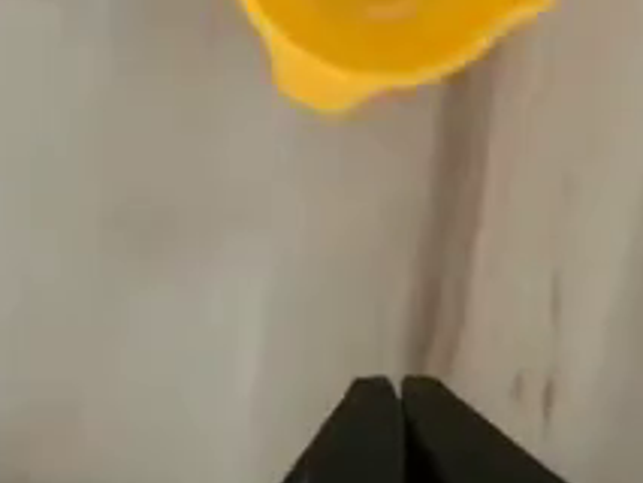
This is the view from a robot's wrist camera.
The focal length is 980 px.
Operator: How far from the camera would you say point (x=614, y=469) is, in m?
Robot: ~0.281 metres
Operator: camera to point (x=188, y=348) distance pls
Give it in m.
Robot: ~0.268 metres
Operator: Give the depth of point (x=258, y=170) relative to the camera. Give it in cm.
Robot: ~25.1 centimetres
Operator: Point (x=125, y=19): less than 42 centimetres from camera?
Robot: Yes
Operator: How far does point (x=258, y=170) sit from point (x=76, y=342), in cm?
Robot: ~7.0 centimetres
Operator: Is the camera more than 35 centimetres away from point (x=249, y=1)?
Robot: No
